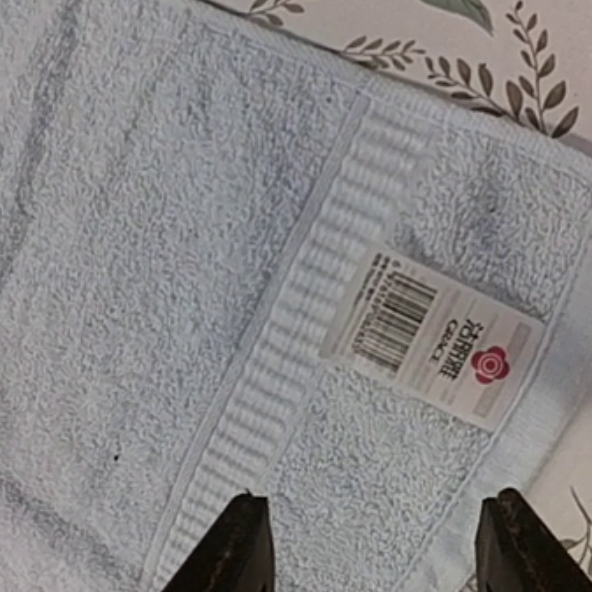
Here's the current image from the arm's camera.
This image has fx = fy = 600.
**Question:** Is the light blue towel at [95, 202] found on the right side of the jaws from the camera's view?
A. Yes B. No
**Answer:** B

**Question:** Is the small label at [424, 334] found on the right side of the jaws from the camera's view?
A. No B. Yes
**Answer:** B

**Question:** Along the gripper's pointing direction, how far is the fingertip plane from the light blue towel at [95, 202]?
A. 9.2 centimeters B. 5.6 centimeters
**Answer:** A

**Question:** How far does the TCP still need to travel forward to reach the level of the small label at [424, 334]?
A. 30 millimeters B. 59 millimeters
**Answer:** B

